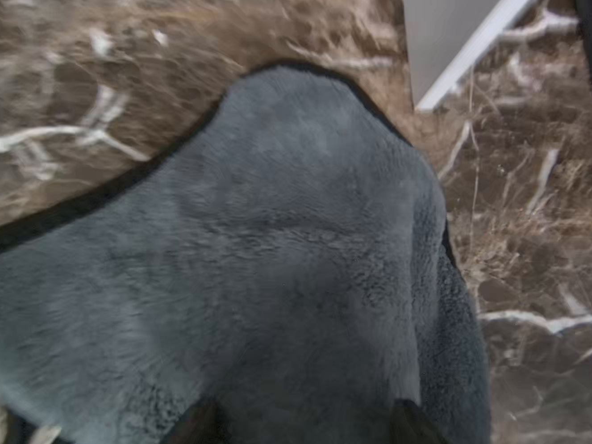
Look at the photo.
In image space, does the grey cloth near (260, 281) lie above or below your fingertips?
above
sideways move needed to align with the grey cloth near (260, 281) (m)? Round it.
left by 0.02 metres
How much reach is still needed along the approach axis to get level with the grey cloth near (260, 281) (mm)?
39 millimetres
